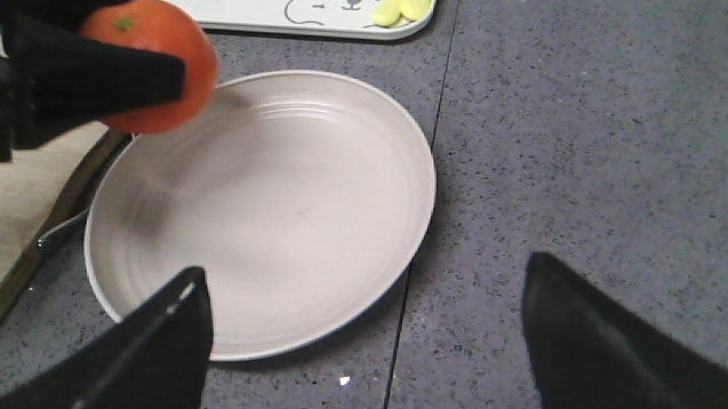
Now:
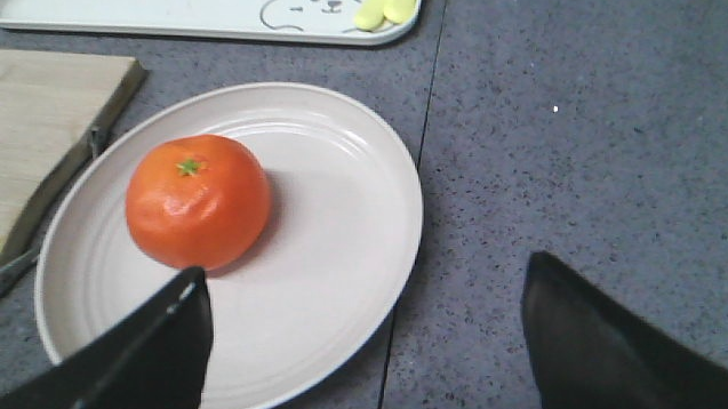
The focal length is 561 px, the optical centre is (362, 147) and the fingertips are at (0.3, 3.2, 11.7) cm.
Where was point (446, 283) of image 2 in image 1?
[455, 252]
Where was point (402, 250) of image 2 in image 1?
[415, 225]
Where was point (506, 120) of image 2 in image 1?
[514, 110]
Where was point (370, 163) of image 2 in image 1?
[387, 146]
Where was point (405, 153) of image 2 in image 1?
[420, 138]
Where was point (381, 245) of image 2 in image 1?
[396, 217]
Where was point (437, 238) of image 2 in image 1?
[448, 213]
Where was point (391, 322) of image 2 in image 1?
[405, 284]
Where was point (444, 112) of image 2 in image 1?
[456, 102]
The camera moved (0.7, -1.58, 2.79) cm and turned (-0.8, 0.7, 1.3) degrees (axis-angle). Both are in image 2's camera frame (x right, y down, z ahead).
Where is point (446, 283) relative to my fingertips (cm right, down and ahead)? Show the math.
In image 1: (455, 252)
Lens distortion: small
With the camera's turn undone = (455, 252) rotated by (0.8, -0.7, -1.3) degrees = (450, 242)
Parallax in y = 242 - 283 = -41 px
Pixels from centre = 242 - 147 = 95 px
Depth = (focal length * move down - pixels from centre * move ahead) / parallax = (561 * (-1.58) - 95 * 2.79) / (-41) = (-886.38 - 265.05) / (-41) = -1151.43 / (-41) = 28.1 cm
Right of the camera = (x - centre x) * depth / focal length = (446 - 362) * 28.1 / 561 = 4.2 cm
Down from the camera = (y - centre y) * depth / focal length = (283 - 147) * 28.1 / 561 = 6.8 cm
From the fingertips = (right, down, depth) - fingertips = (4.2, 6.8, 28.1) - (0.3, 3.2, 11.7) = (3.9, 3.6, 16.4) cm
Would closing now pinch that exact spot? no
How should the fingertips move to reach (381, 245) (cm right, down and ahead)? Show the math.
In image 1: (396, 217)
Lens distortion: small
With the camera's turn undone = (396, 217) rotated by (0.8, -0.7, -1.3) degrees = (391, 208)
Parallax in y = 208 - 245 = -37 px
Pixels from centre = 208 - 147 = 61 px
Depth = (focal length * move down - pixels from centre * move ahead) / parallax = (561 * (-1.58) - 61 * 2.79) / (-37) = (-886.38 - 170.19) / (-37) = -1056.57 / (-37) = 28.6 cm
Right of the camera = (x - centre x) * depth / focal length = (381 - 362) * 28.6 / 561 = 1.0 cm
Down from the camera = (y - centre y) * depth / focal length = (245 - 147) * 28.6 / 561 = 5.0 cm
From the fingertips = (right, down, depth) - fingertips = (1.0, 5.0, 28.6) - (0.3, 3.2, 11.7) = (0.7, 1.8, 16.9) cm
Would closing now pinch that exact spot? no
